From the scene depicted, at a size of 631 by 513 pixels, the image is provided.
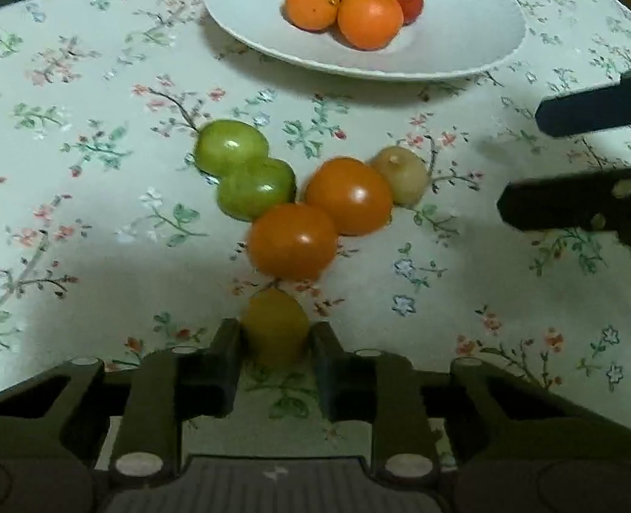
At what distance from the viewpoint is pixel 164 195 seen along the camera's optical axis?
20.5 centimetres

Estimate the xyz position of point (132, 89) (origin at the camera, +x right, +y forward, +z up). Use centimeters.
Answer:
(-10.8, 24.5, 9.9)

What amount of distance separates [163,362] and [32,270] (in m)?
0.12

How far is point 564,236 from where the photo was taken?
210 millimetres

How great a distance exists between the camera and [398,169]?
202 millimetres

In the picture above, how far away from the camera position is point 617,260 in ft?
0.68

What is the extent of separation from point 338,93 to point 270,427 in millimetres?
183

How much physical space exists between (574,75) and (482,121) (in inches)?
5.30

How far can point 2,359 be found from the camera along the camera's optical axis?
0.15 m

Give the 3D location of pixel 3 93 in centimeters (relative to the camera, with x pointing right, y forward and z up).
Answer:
(-20.4, 23.7, 10.5)

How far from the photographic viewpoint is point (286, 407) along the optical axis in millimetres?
161

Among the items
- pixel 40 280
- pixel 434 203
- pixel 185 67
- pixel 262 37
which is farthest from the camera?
pixel 185 67

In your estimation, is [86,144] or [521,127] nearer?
[86,144]

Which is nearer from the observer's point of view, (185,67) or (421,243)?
(421,243)

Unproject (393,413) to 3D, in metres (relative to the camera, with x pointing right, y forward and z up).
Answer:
(0.015, 0.080, -0.029)

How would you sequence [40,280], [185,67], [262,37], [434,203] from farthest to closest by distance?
1. [185,67]
2. [262,37]
3. [434,203]
4. [40,280]

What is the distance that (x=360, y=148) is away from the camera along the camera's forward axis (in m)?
0.23

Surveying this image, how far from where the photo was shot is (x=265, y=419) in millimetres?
158

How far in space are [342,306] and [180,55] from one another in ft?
0.64

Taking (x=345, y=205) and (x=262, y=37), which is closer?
(x=345, y=205)

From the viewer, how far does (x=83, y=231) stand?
0.19m

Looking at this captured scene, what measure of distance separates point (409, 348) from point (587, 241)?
0.388 ft

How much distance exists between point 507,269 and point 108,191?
0.19m
